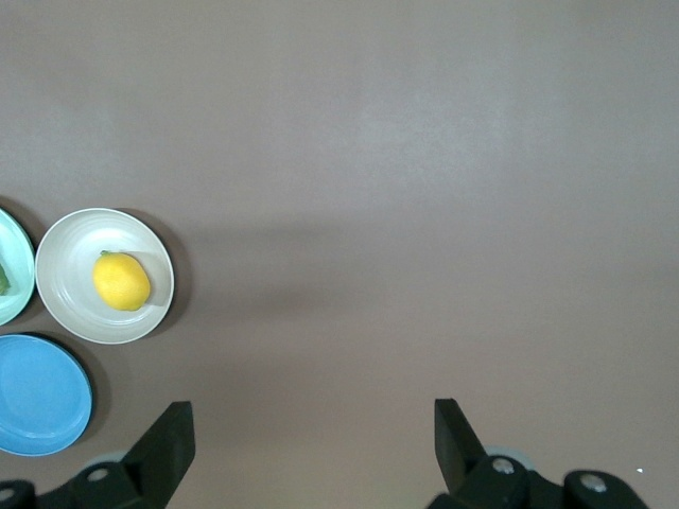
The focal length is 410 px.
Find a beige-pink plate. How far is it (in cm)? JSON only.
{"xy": [69, 305], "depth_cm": 59.1}
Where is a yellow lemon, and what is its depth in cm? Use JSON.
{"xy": [122, 281], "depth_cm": 54.0}
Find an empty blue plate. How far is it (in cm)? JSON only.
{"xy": [41, 395], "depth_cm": 62.7}
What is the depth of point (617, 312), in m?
0.590
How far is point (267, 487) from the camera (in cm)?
65.6
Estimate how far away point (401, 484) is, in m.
0.649
